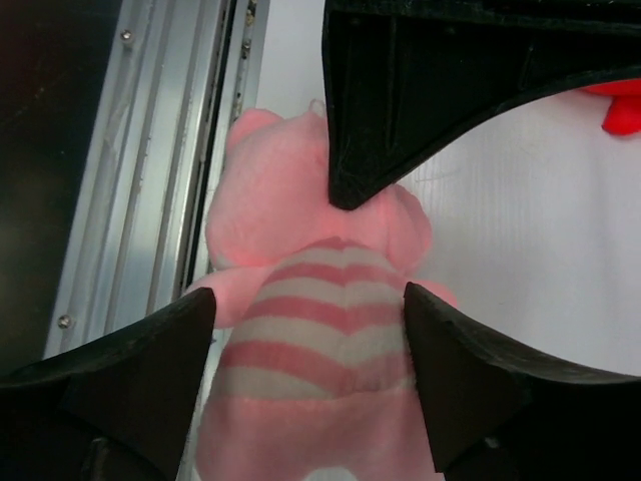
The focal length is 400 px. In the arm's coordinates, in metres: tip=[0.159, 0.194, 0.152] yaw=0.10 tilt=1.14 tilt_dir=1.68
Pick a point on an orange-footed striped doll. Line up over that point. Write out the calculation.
Orange-footed striped doll: at (312, 396)
Spot straight below the gripper: (308, 294)
Gap right in the picture ≈ 0.003 m
Gap up in the picture ≈ -0.033 m
Picture right, in the arm's axes = (cos(yaw), sin(yaw)) = (cos(0.10), sin(0.10)) = (0.995, 0.100)
Picture up, in the arm's axes = (-sin(yaw), cos(yaw)) = (-0.100, 0.995)
Move = gap right × picture right + gap up × picture up = 0.003 × (0.995, 0.100) + (-0.033) × (-0.100, 0.995) = (0.006, -0.033) m
New position = tip + move = (0.159, 0.194) + (0.006, -0.033) = (0.165, 0.161) m
Distance to move = √(0.006² + (-0.033)²) = 0.034 m
Lined up to begin with (within 0.02 m)? 0.034 ≥ 0.02, so no
